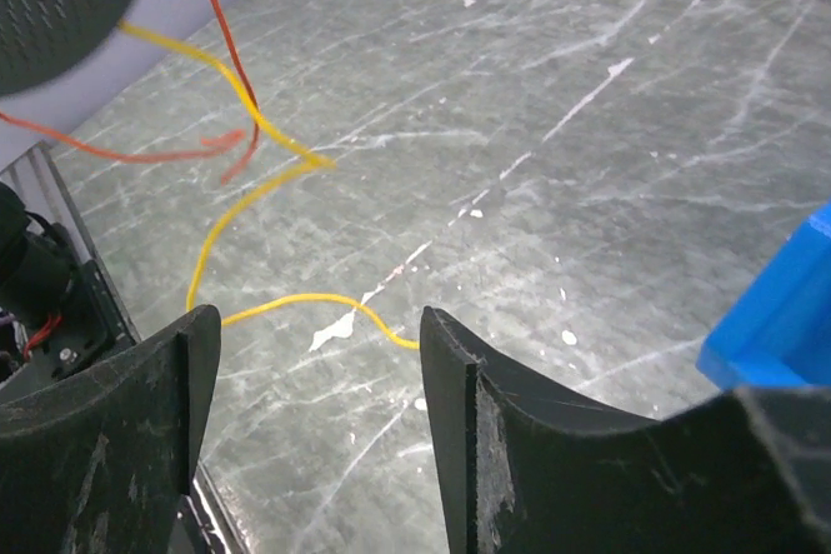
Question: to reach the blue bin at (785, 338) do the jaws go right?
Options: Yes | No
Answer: Yes

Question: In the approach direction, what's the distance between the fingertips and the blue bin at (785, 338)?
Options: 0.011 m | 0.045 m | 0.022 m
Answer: 0.045 m

